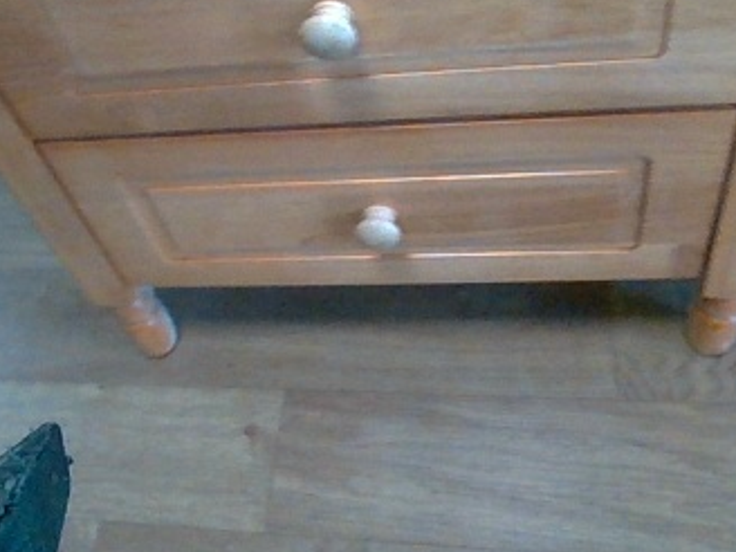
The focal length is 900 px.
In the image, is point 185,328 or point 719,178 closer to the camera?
point 719,178

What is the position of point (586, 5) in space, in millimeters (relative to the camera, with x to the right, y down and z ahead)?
(94, -116, 381)

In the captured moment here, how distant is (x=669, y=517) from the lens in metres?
0.579

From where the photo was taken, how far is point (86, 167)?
0.505 metres

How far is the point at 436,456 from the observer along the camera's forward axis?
2.060ft

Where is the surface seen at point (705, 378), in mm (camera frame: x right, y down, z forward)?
(235, 71, 629)

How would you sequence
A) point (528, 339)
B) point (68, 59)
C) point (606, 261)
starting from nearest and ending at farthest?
point (68, 59), point (606, 261), point (528, 339)

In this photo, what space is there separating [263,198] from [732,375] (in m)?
0.351

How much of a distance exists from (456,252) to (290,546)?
0.759 ft

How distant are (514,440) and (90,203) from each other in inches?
12.80

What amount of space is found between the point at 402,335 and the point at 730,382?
0.770 ft

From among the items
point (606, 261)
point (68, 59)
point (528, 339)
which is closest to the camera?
point (68, 59)

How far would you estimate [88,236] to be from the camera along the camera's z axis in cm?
56.4

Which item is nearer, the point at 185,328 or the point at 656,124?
the point at 656,124

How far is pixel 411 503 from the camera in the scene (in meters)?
0.612

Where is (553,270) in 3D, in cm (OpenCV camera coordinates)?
(11.4, -0.4, 55.5)

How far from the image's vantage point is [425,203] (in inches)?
19.97

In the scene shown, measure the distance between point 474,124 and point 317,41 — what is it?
10.1 cm

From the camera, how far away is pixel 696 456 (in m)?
0.599

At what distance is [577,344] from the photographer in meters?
0.662

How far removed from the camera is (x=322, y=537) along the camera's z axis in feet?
1.994

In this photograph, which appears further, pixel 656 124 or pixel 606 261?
pixel 606 261

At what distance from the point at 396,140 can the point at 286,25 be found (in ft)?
0.298
